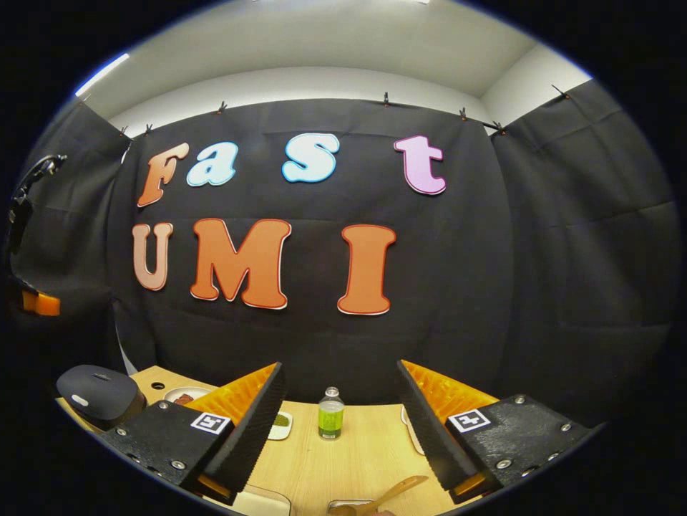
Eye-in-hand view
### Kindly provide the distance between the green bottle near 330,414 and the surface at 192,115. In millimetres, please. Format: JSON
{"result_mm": 1535}

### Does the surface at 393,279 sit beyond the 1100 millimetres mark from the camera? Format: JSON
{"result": false}

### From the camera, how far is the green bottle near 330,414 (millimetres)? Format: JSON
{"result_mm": 394}

